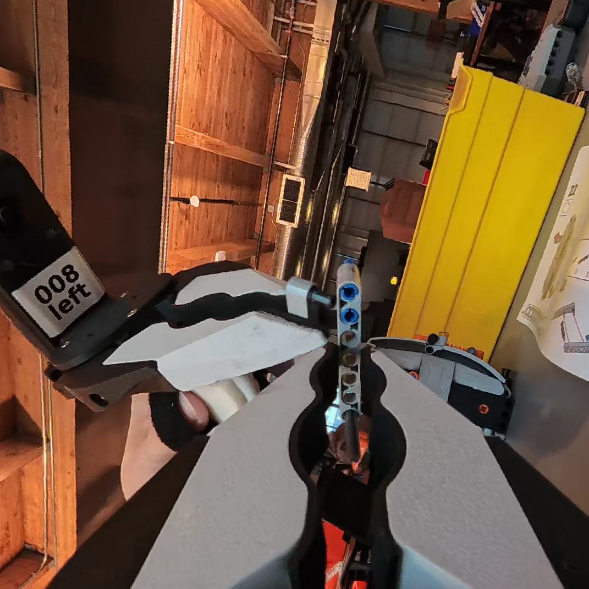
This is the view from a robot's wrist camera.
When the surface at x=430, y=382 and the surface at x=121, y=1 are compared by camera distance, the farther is the surface at x=121, y=1.
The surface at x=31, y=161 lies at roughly 3.22 m from the camera.
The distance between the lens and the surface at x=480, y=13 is 3.89 m.
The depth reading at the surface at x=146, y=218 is 3.12 m.
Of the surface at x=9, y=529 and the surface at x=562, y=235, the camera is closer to the surface at x=562, y=235.
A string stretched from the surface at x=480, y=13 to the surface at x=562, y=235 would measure 4.38 m.
